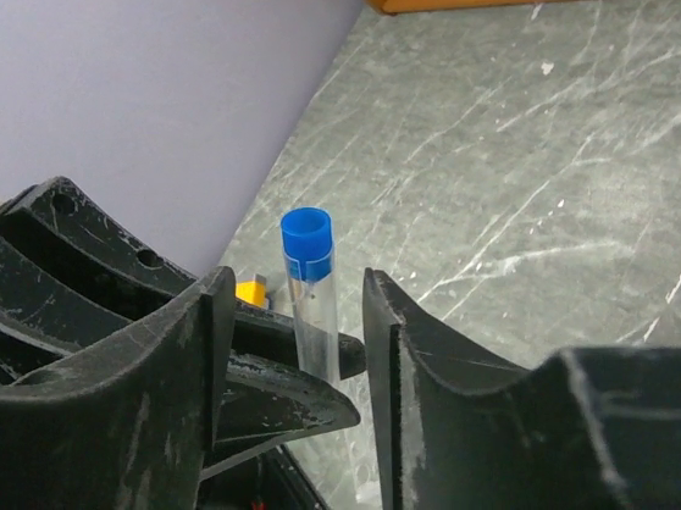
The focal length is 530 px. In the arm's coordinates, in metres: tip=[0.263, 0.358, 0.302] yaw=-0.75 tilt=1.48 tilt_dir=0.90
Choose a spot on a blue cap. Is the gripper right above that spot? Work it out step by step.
Blue cap: pixel (308, 220)
Where the gripper would land: (299, 281)
Offset right in the picture ≈ 0.013 m
Offset up in the picture ≈ 0.011 m
Picture right, in the arm's axes = (cos(yaw), sin(yaw)) = (cos(-0.75), sin(-0.75)) = (0.732, -0.682)
Picture up, in the arm's axes = (-sin(yaw), cos(yaw)) = (0.682, 0.732)
Move = offset right * picture right + offset up * picture up = 0.013 * (0.732, -0.682) + 0.011 * (0.682, 0.732) = (0.017, -0.001) m
New position = tip + move = (0.263, 0.358) + (0.017, -0.001) = (0.280, 0.357) m
Distance to move = sqrt(0.017^2 + (-0.001)^2) = 0.017 m
Lined up (within 0.02 m)? 0.017 < 0.02, so yes
